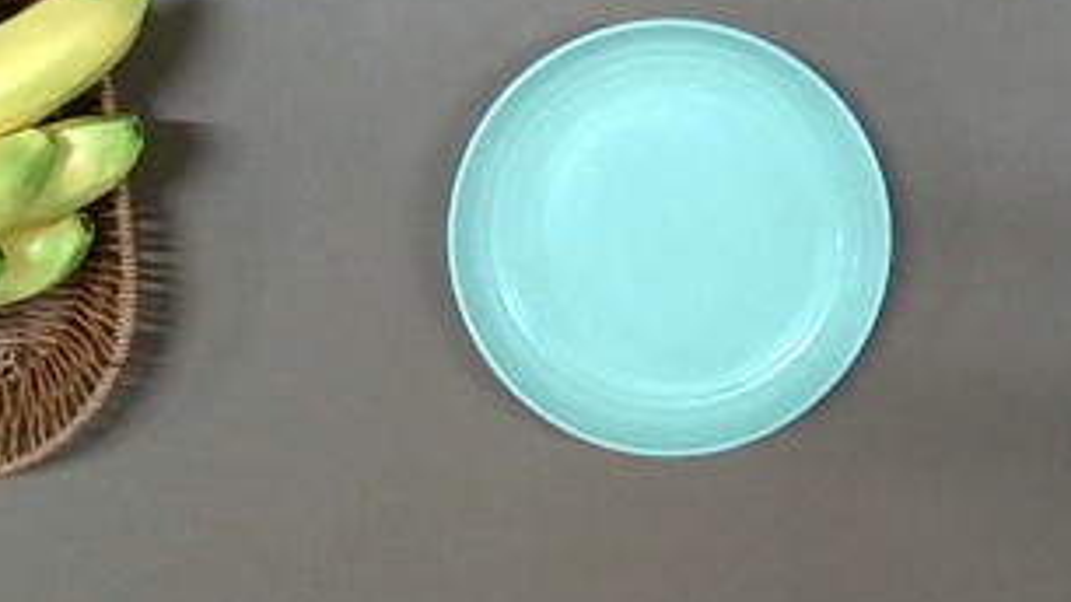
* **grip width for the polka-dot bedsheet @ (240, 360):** not found
